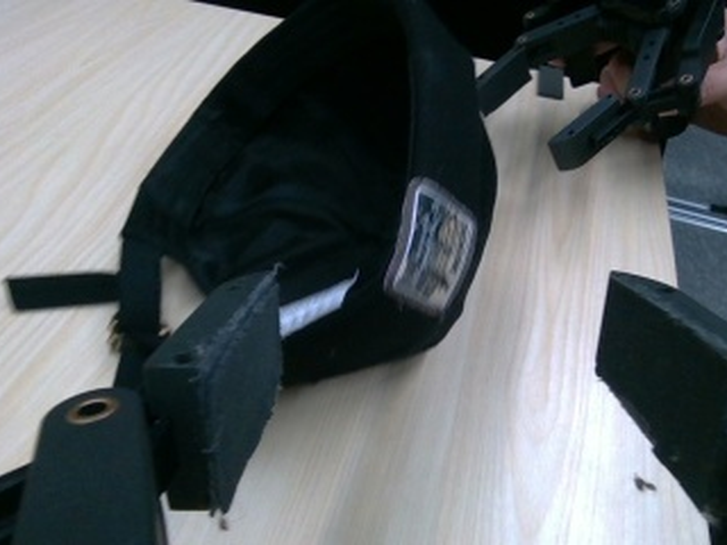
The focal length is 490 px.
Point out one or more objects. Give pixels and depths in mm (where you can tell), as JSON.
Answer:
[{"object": "cap", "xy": [348, 171], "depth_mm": 256}, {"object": "sticker label", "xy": [432, 244]}, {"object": "strap", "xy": [64, 291], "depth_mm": 246}]

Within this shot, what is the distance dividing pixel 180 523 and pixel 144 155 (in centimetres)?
22.1

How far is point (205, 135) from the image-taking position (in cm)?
26.8

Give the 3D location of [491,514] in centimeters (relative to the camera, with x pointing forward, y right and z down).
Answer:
(18.6, 5.0, 9.3)

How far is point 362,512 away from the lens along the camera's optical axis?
18.5 centimetres

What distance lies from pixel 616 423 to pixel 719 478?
160 millimetres

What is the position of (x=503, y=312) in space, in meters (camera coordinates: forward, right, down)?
(0.246, 0.071, 0.020)

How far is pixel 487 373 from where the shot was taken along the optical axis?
224 millimetres

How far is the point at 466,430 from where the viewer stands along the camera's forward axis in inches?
8.13

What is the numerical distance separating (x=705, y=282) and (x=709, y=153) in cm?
59.0

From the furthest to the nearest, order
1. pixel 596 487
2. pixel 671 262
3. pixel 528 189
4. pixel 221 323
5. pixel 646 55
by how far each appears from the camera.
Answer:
1. pixel 528 189
2. pixel 671 262
3. pixel 646 55
4. pixel 596 487
5. pixel 221 323

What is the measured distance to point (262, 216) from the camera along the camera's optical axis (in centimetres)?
25.4

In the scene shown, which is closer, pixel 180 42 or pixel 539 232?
pixel 539 232

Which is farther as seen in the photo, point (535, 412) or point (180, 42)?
point (180, 42)

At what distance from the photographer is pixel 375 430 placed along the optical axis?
20.6 cm

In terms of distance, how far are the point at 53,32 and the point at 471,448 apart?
0.443 meters

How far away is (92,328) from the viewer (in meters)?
0.234

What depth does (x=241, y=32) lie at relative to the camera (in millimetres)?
422
